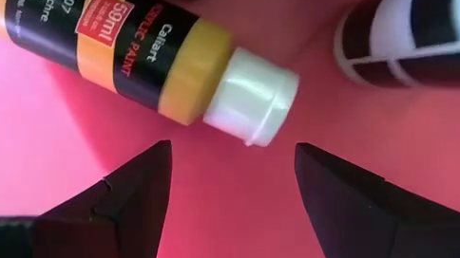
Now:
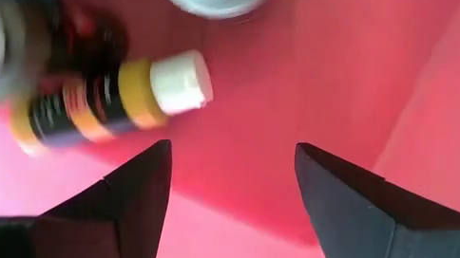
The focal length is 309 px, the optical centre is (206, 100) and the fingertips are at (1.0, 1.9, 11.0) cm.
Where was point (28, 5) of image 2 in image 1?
out of view
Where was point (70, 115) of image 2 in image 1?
[81, 29]
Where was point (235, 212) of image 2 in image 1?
out of view
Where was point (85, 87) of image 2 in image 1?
[129, 12]
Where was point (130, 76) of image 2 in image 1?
[203, 49]
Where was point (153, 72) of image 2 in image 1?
[234, 64]
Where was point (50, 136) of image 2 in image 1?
[28, 27]
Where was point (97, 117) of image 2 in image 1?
[118, 61]
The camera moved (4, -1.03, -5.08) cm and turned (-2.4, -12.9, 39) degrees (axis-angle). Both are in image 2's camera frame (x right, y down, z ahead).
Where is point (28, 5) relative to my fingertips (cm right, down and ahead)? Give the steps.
Same point in image 1: out of view, so can't triangulate
Depth by eye ≈ 9.8 cm
Right of the camera = (x - centre x) · depth / focal length = (28 - 206) · 9.8 / 309 = -5.6 cm
Down from the camera = (y - centre y) · depth / focal length = (5 - 100) · 9.8 / 309 = -3.0 cm
Offset = (right, down, depth) - fingertips = (-5.6, -3.0, 9.8) - (1.0, 1.9, 11.0) = (-6.6, -4.9, -1.2) cm
Between the fingers? no
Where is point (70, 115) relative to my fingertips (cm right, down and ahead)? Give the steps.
Same point in image 1: (81, 29)
Lens distortion: small
With the camera's turn undone = (81, 29) rotated by (2.4, 12.9, -39) degrees = (132, 88)
Parallax in x = 132 - 70 = 62 px
Pixels from centre = 132 - 206 = -74 px
Depth = (focal length · move right - pixels from centre · move ahead) / parallax = (309 · 4 - (-74) · (-5.08)) / 62 = (1236 - 375.92) / 62 = 860.08 / 62 = 13.9 cm
Right of the camera = (x - centre x) · depth / focal length = (70 - 206) · 13.9 / 309 = -6.1 cm
Down from the camera = (y - centre y) · depth / focal length = (115 - 100) · 13.9 / 309 = 0.7 cm
Offset = (right, down, depth) - fingertips = (-6.1, 0.7, 13.9) - (1.0, 1.9, 11.0) = (-7.1, -1.2, 2.9) cm
Between the fingers? no
